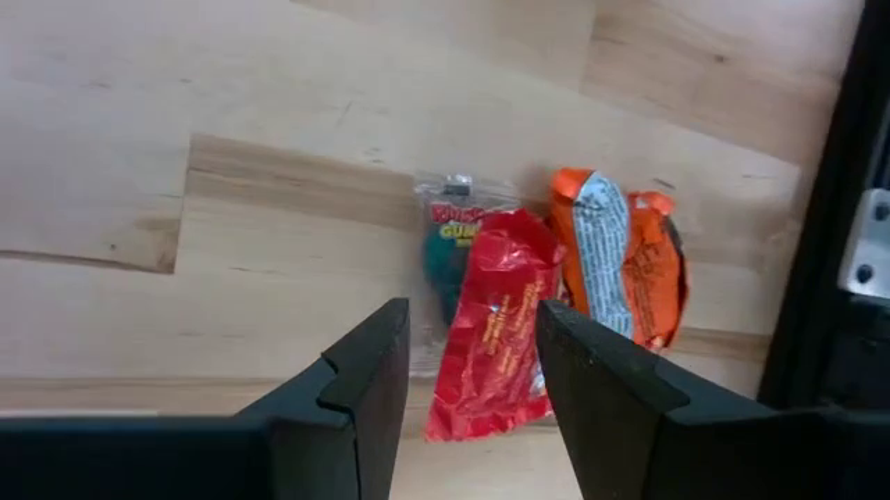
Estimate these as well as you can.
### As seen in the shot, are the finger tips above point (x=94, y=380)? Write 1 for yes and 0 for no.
1

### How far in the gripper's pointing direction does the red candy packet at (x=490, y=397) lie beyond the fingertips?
2.8 cm

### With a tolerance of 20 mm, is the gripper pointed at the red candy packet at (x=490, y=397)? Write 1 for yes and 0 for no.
0

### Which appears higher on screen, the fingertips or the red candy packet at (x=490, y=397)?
the fingertips

